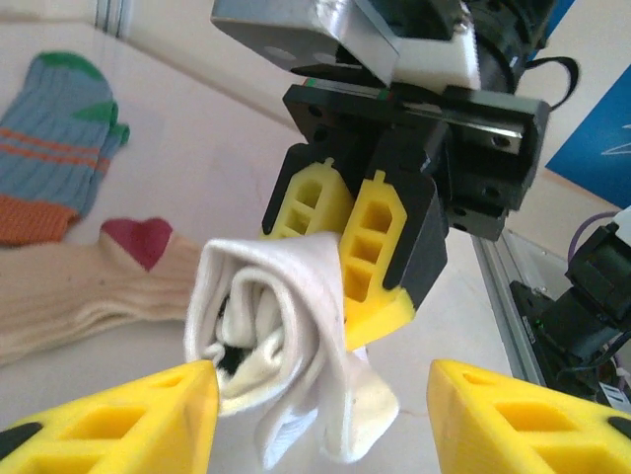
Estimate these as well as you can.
First claim: the white sock at [275, 346] is closer to the camera than the grey-blue sock at [49, 139]. Second claim: the grey-blue sock at [49, 139] is closer to the camera than the white sock at [275, 346]. Which should be rejected, the second claim or the first claim?
(A) the second claim
(B) the first claim
(A)

Would choosing the grey-blue sock at [49, 139] be an error if the request was for whichever of the grey-blue sock at [49, 139] and the white sock at [275, 346] is further right in the image?
(A) yes
(B) no
(A)

For an observer opposite the camera and looking at it, does the grey-blue sock at [49, 139] appear to the right of the white sock at [275, 346]?
(A) yes
(B) no
(A)

If you moved straight from the lens to each object at the same pace, which trip, to the white sock at [275, 346] or the grey-blue sock at [49, 139], would be quicker?
(A) the grey-blue sock
(B) the white sock
(B)

